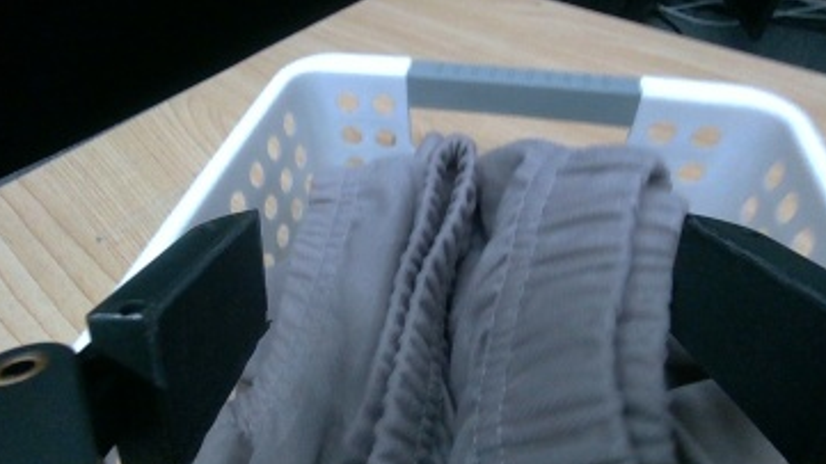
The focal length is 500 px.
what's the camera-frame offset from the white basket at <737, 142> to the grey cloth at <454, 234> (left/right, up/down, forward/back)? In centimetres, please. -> Left: 9.8 cm, down: 2.8 cm and back: 5.9 cm
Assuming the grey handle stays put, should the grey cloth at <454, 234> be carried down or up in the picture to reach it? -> Up
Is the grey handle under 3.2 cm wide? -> Yes
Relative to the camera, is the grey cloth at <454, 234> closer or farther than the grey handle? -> Closer
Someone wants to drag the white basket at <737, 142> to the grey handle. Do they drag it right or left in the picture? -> Left
